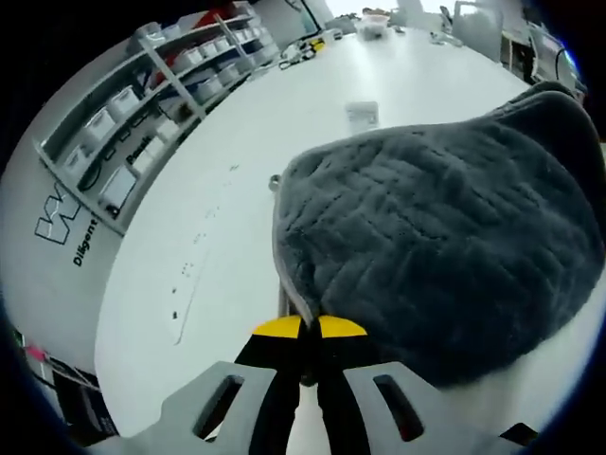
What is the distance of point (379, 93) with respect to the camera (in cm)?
25.5

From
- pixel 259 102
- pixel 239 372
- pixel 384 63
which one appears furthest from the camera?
pixel 259 102

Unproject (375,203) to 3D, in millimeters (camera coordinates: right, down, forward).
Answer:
(46, -15, 127)

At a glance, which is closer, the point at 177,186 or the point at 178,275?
the point at 178,275

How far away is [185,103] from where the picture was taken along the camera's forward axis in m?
2.06

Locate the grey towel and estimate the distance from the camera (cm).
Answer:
(445,236), 9.7 cm

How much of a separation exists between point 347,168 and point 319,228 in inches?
2.23

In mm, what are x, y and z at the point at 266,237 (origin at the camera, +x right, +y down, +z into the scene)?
(-38, 10, 187)

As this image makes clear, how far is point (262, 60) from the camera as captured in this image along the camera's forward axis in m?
2.75

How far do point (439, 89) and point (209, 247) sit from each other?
404 mm

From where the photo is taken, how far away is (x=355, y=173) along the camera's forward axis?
147mm

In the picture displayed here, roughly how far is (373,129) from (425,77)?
0.21 metres

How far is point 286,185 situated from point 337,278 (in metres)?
0.10

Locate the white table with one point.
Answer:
[189,246]

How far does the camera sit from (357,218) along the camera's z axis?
0.13 meters

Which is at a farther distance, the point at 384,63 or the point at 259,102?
the point at 259,102

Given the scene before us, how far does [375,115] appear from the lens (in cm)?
22.4

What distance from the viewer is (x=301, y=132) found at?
0.27 meters

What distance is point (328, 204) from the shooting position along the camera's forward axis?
0.14 metres
